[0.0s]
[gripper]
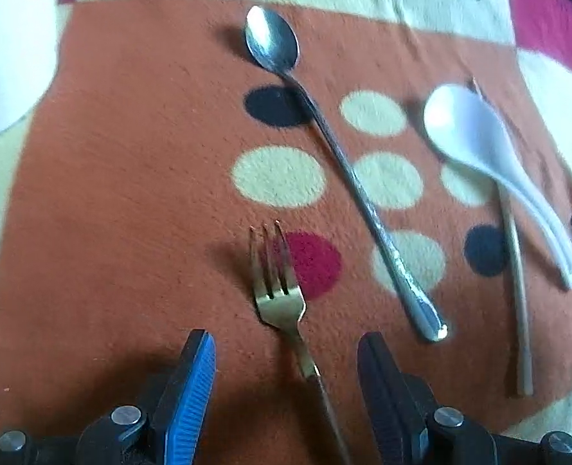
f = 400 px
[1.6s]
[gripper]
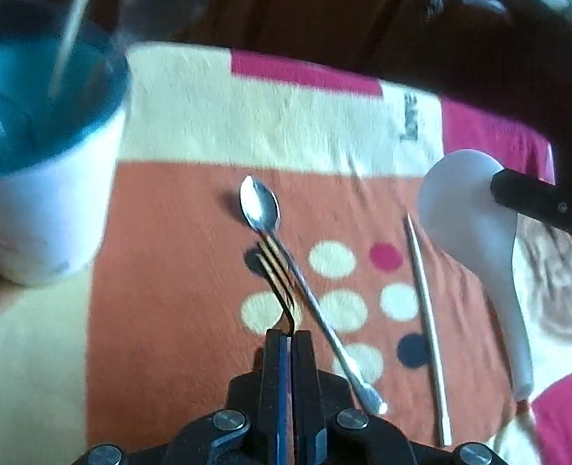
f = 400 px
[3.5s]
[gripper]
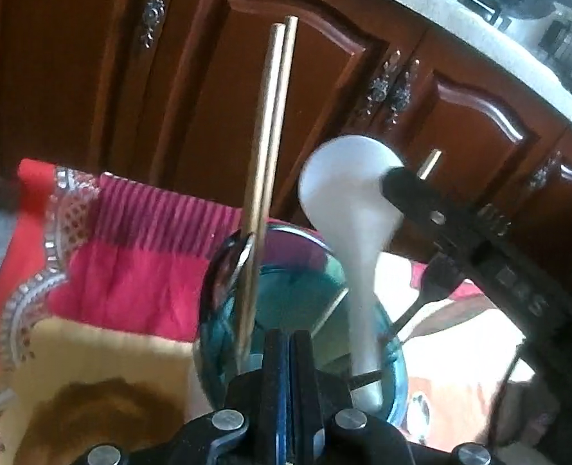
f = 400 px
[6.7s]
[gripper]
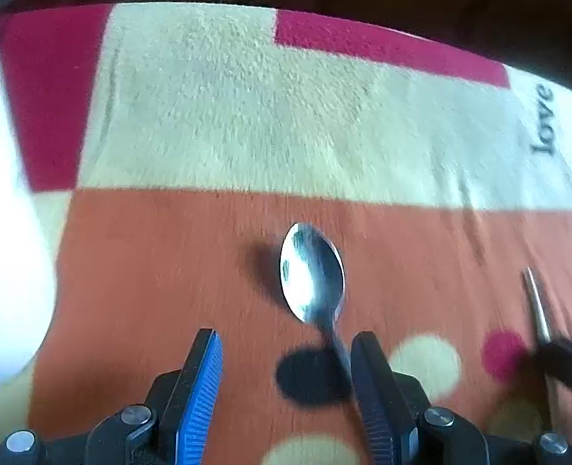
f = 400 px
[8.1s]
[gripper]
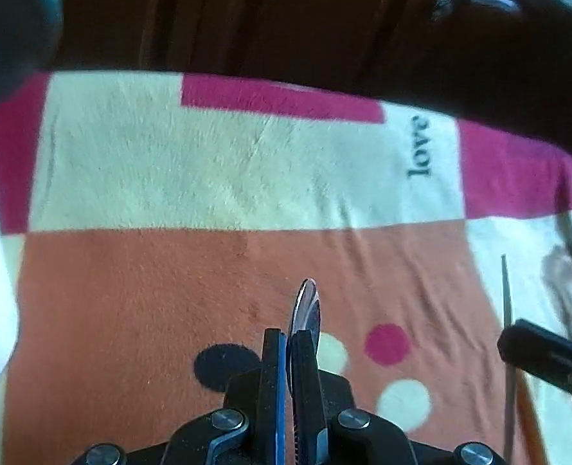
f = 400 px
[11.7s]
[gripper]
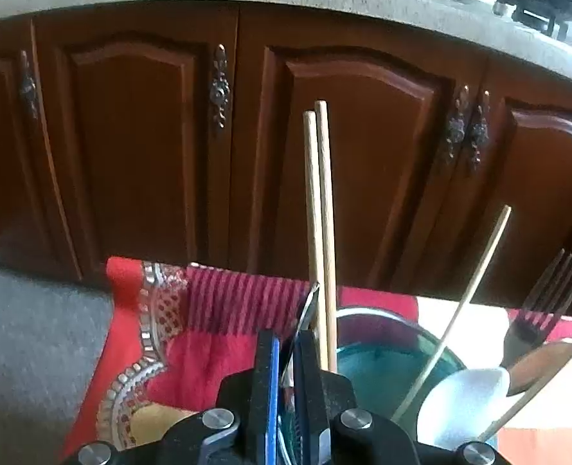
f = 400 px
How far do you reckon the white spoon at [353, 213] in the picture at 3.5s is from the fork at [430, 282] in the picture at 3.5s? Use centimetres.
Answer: 5.8 cm
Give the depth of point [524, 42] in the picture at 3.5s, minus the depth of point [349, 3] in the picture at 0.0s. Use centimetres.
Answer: 82.0 cm
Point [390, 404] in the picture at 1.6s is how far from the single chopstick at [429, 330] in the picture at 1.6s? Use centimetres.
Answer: 7.4 cm
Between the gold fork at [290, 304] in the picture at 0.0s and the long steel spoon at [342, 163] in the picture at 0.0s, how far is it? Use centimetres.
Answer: 7.2 cm
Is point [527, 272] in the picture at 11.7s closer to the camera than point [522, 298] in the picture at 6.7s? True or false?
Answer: False
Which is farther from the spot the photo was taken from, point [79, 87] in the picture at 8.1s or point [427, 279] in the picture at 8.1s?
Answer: Point [427, 279] in the picture at 8.1s
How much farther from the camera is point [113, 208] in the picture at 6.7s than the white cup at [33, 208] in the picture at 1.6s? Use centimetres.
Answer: 3.0 cm
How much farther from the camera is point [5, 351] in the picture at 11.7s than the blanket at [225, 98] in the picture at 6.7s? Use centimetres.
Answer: 62.0 cm
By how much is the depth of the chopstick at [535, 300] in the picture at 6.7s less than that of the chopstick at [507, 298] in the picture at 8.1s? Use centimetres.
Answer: 10.2 cm
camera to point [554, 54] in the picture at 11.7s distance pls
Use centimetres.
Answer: 48.6 cm
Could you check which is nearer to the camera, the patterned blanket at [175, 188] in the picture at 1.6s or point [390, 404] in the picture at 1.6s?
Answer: Point [390, 404] in the picture at 1.6s
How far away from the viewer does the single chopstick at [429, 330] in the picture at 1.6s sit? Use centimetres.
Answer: 28.9 cm
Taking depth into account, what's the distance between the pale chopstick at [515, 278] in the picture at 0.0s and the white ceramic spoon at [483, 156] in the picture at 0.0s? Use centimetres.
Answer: 7.2 cm
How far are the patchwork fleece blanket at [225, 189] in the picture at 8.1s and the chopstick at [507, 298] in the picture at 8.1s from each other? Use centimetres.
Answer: 24.9 cm
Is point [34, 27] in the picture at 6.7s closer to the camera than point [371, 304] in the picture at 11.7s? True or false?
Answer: True
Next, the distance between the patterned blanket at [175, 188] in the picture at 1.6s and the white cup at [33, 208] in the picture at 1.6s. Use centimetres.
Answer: 14.5 cm
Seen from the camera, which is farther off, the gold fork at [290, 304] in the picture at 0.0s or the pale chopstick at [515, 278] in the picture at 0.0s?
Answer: The pale chopstick
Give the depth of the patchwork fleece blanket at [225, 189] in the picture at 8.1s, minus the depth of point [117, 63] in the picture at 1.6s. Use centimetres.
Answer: 8.5 cm
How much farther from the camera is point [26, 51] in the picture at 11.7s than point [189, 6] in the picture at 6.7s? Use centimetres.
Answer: 39.2 cm
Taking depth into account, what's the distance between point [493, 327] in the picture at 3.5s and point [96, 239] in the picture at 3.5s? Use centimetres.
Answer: 42.4 cm
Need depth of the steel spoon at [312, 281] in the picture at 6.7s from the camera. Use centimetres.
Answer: 17.0 cm
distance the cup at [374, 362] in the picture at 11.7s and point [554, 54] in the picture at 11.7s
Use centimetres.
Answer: 59.5 cm
